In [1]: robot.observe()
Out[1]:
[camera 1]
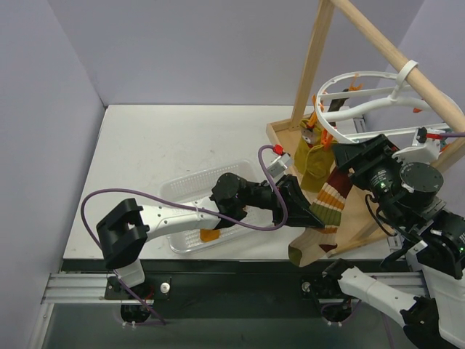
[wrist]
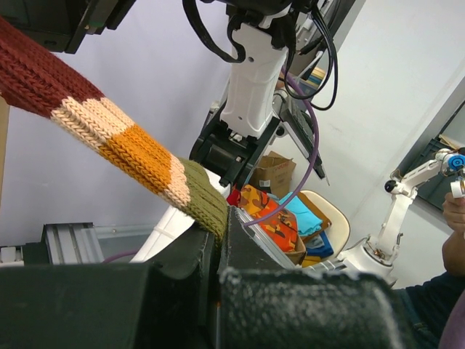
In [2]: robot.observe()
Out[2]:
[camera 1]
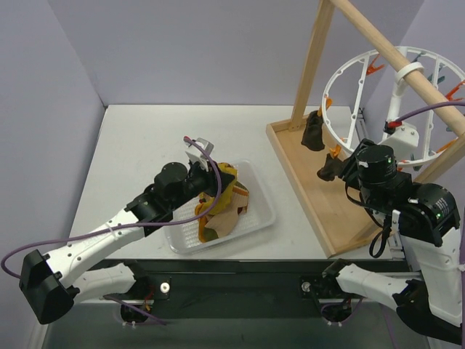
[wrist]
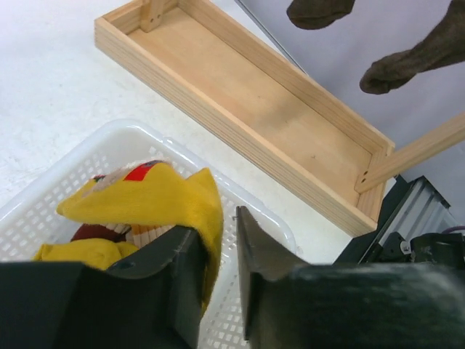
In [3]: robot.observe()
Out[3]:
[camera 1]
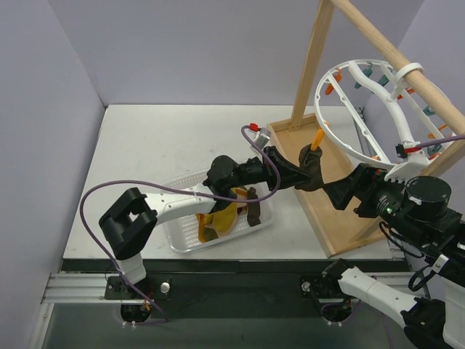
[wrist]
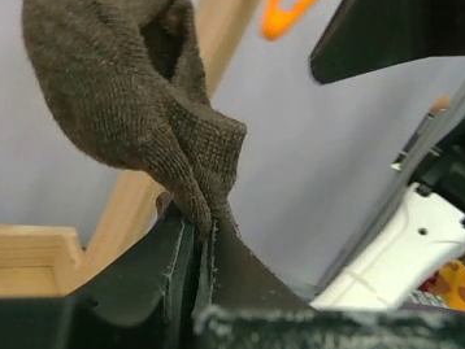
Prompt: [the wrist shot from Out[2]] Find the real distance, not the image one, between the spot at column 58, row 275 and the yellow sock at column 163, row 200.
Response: about 12 centimeters

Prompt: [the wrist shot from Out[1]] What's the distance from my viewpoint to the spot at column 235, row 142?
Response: about 42 centimeters

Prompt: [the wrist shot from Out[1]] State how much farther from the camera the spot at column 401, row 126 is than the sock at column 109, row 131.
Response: about 183 centimeters

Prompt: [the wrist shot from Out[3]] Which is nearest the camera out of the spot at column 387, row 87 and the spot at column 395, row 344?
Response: the spot at column 395, row 344

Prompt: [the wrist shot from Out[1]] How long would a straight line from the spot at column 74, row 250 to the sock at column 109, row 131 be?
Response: about 57 centimeters

